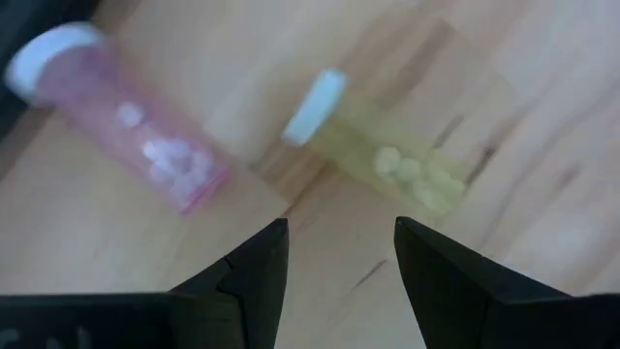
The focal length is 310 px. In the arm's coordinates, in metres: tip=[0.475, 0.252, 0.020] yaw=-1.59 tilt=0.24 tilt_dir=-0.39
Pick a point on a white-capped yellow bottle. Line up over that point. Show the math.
White-capped yellow bottle: pixel (336, 122)
Going straight down, the gripper lands at: (334, 220)
Offset right in the image ≈ 0.000 m
Offset up in the image ≈ 0.039 m
Image right, in the arm's axes = (cos(yaw), sin(yaw)) = (cos(-1.59), sin(-1.59)) = (-0.019, -1.000)
Image up, in the arm's axes = (-sin(yaw), cos(yaw)) = (1.000, -0.019)
Move = offset right × image right + offset up × image up = 0.000 × (-0.019, -1.000) + 0.039 × (1.000, -0.019) = (0.039, -0.001) m
Target = tip + move = (0.475, 0.252) + (0.039, -0.001) = (0.514, 0.251) m
Length of the move = √(0.039² + (-0.001)²) = 0.039 m
Lined up before the move (within 0.02 m)? 0.039 ≥ 0.02, so no
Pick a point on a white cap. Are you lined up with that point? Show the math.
White cap: pixel (74, 34)
Going straight down, the gripper lands at: (334, 220)
Offset right in the image ≈ -0.086 m
Offset up in the image ≈ 0.066 m
Image right, in the arm's axes = (cos(yaw), sin(yaw)) = (cos(-1.59), sin(-1.59)) = (-0.019, -1.000)
Image up, in the arm's axes = (-sin(yaw), cos(yaw)) = (1.000, -0.019)
Move = offset right × image right + offset up × image up = -0.086 × (-0.019, -1.000) + 0.066 × (1.000, -0.019) = (0.068, 0.085) m
Target = tip + move = (0.475, 0.252) + (0.068, 0.085) = (0.543, 0.337) m
Length of the move = √(0.068² + 0.085²) = 0.109 m
Lined up (within 0.02 m)? 0.109 ≥ 0.02, so no
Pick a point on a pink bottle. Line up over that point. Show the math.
Pink bottle: pixel (65, 72)
Going straight down, the gripper lands at: (334, 220)
Offset right in the image ≈ -0.091 m
Offset up in the image ≈ 0.055 m
Image right, in the arm's axes = (cos(yaw), sin(yaw)) = (cos(-1.59), sin(-1.59)) = (-0.019, -1.000)
Image up, in the arm's axes = (-sin(yaw), cos(yaw)) = (1.000, -0.019)
Move = offset right × image right + offset up × image up = -0.091 × (-0.019, -1.000) + 0.055 × (1.000, -0.019) = (0.057, 0.090) m
Target = tip + move = (0.475, 0.252) + (0.057, 0.090) = (0.532, 0.342) m
Length of the move = √(0.057² + 0.090²) = 0.107 m
Lined up before the move (within 0.02 m)? 0.107 ≥ 0.02, so no
